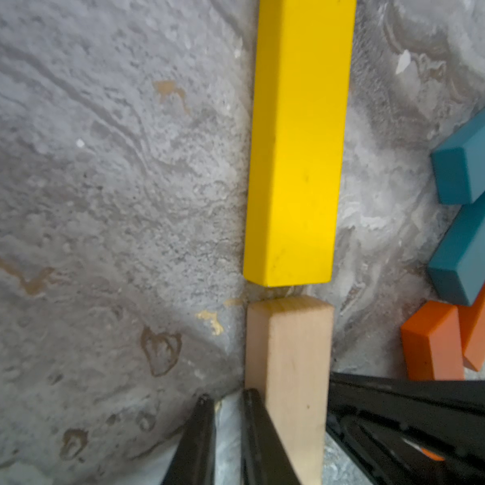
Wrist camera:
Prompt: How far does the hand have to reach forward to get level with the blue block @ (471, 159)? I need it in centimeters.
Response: 7.3 cm

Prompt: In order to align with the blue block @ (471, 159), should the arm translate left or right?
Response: Right

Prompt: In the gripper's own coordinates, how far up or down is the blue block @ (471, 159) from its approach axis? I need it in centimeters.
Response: 6.5 cm up

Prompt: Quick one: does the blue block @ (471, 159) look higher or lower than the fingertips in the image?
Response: Higher

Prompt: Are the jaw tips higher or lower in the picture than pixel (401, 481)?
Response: Higher

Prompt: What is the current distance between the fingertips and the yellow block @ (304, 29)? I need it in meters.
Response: 0.113 m

